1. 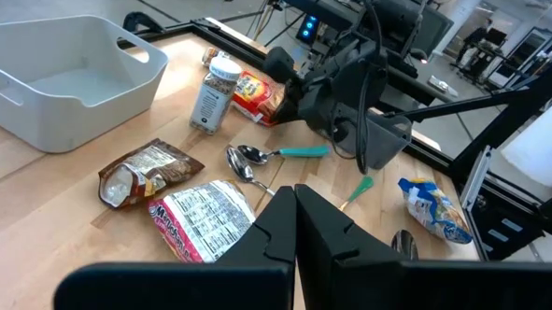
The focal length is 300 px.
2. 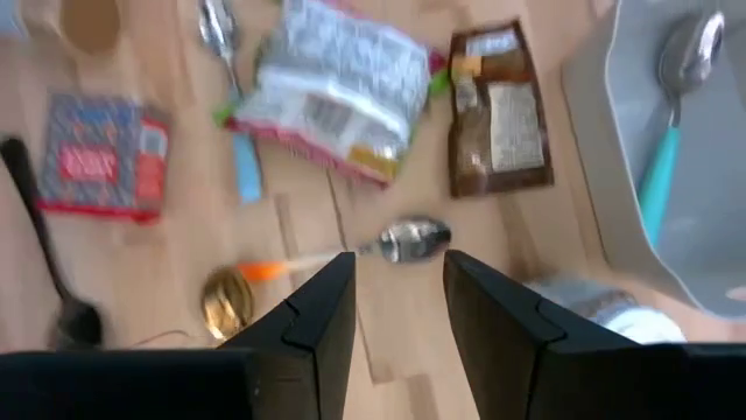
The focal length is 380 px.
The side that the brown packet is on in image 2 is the right.
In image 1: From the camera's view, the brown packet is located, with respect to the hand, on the left.
